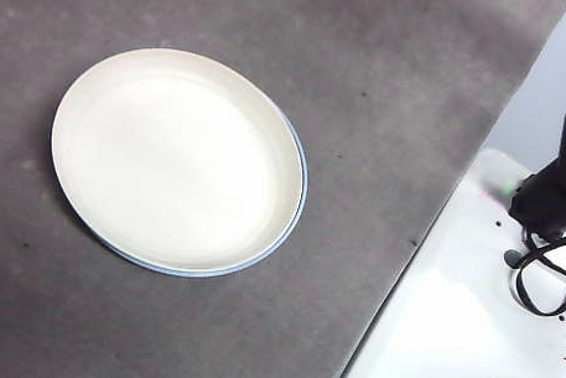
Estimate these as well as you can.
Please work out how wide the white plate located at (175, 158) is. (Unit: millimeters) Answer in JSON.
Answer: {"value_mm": 215}
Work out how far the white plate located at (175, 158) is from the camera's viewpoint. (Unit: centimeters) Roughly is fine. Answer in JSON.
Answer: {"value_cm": 48}
